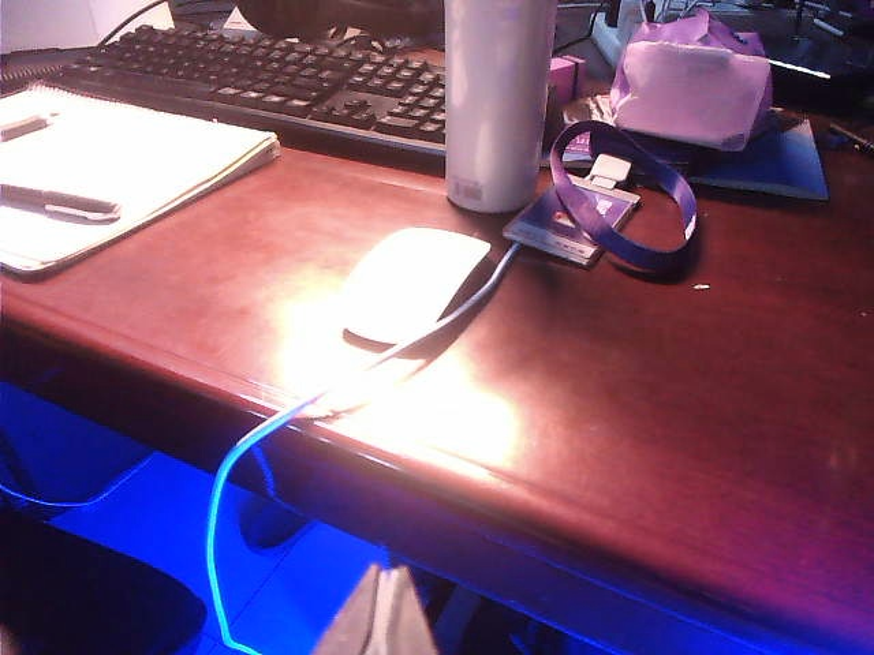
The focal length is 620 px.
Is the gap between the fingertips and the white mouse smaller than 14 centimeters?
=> nope
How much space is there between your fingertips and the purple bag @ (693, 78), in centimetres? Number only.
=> 44.3
